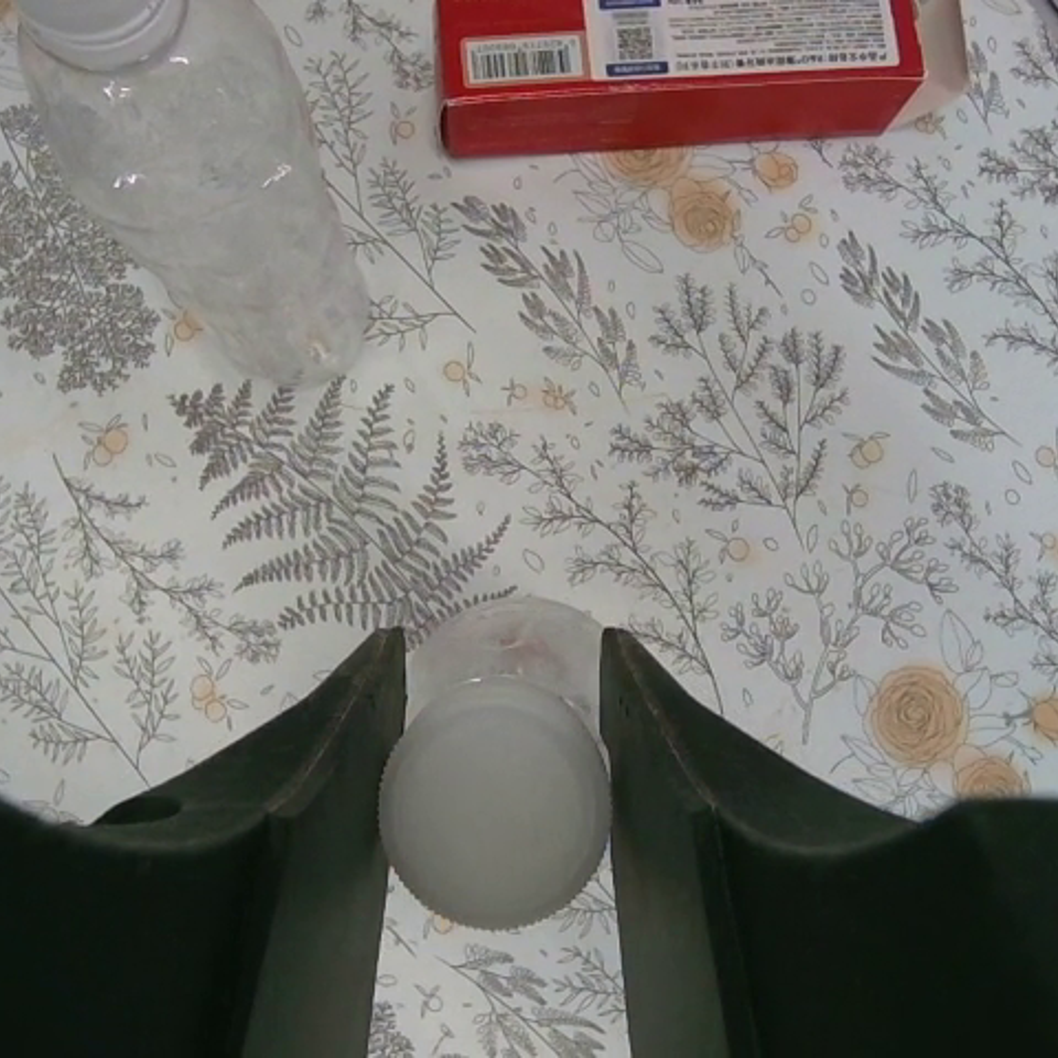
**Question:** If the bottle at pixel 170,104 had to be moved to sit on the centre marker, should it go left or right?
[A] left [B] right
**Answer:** B

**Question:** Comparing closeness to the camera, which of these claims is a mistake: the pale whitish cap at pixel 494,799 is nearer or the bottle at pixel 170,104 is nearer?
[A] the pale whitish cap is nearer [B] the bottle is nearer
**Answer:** B

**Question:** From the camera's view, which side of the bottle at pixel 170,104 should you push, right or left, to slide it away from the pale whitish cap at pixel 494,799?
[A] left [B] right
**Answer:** B

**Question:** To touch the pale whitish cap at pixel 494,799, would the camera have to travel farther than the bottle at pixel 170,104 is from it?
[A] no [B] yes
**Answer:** A

